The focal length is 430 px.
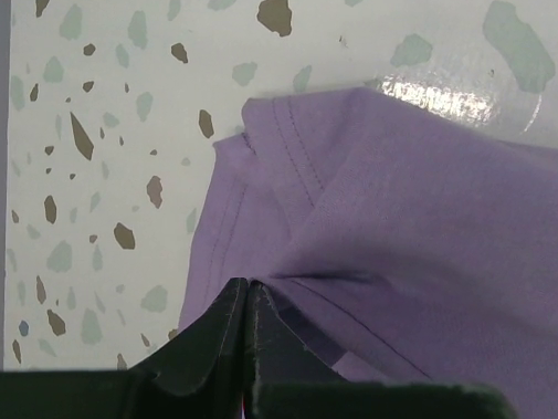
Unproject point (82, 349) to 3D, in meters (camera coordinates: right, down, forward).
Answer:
(-0.133, 0.095, 0.285)

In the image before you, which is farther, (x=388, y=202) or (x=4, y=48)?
(x=4, y=48)

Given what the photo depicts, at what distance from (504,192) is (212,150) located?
12.6 cm

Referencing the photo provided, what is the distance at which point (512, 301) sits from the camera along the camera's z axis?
140 millimetres

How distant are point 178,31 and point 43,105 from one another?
12.5cm

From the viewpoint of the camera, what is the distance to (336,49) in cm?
16.8

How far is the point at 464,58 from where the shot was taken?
14.5 cm

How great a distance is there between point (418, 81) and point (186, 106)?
4.38 inches

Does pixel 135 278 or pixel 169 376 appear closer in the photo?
pixel 169 376

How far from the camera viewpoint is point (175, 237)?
226 mm

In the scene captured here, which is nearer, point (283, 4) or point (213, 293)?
point (283, 4)

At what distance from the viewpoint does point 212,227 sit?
8.06 inches

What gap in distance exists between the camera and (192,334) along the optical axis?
0.094 meters

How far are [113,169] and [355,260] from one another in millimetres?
158

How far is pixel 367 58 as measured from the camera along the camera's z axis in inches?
6.37

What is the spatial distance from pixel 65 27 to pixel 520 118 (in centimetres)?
24.8

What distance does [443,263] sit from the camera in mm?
146

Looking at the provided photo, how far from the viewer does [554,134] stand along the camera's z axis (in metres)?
0.134

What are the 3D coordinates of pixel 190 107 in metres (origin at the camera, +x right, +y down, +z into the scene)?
(-0.043, -0.049, 0.210)

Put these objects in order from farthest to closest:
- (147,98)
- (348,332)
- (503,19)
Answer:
(147,98) > (348,332) > (503,19)

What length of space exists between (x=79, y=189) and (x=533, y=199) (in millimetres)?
243

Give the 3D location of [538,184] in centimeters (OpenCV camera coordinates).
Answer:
(7.8, -0.8, 12.9)

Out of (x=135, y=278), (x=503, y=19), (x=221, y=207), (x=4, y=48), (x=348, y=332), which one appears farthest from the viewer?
(x=4, y=48)
